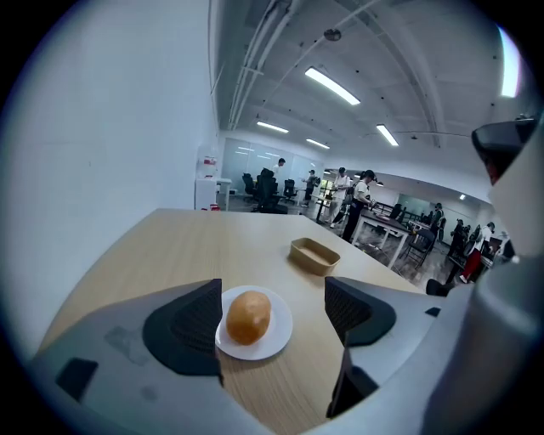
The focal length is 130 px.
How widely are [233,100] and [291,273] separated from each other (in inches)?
130.65

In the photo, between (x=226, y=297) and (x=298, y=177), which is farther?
(x=298, y=177)

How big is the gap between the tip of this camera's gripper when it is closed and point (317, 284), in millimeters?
258

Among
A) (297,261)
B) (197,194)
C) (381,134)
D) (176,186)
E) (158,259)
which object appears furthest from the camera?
(381,134)

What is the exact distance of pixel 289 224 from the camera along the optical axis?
73.3 centimetres

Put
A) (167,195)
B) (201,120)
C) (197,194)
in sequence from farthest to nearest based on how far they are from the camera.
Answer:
(197,194) > (201,120) > (167,195)

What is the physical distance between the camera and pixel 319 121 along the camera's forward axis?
3960 millimetres

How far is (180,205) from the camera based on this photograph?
1.025m

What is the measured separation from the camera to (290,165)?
4.997 m

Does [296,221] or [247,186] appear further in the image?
[247,186]

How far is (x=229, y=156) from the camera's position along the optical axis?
4.251 meters

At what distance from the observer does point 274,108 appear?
139.60 inches

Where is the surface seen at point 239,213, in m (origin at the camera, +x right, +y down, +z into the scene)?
(-0.208, -0.020, 0.771)

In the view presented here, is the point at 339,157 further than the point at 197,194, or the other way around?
the point at 339,157

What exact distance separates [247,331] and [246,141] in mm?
5099

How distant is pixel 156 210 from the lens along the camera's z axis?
22.20 inches

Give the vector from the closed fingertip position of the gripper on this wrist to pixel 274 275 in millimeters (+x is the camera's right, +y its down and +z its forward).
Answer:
(-5, 101, 209)

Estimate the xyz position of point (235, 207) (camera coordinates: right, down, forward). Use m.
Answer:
(-1.018, -0.248, 3.338)

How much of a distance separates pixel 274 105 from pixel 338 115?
6.991 feet

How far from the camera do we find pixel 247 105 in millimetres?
3436

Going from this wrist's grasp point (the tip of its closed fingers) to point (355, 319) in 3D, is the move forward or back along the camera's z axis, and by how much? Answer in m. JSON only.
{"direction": "back", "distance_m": 0.059}

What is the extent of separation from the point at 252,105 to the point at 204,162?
3.582 m

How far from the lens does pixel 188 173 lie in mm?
1167

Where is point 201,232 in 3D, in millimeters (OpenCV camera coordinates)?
(-281, 60, 460)

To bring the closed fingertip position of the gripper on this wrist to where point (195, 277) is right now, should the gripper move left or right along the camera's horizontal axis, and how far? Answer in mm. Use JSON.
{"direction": "left", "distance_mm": 187}

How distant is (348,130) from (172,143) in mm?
5545

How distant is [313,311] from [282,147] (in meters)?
5.331
